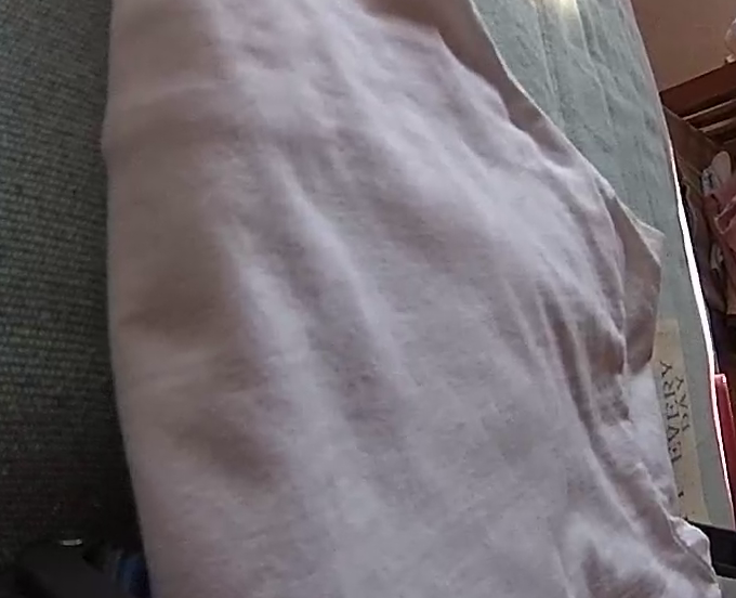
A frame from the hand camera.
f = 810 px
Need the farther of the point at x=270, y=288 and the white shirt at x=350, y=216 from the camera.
The white shirt at x=350, y=216.
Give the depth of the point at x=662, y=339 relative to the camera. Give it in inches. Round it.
About 16 inches.
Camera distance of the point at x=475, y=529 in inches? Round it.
About 6 inches.
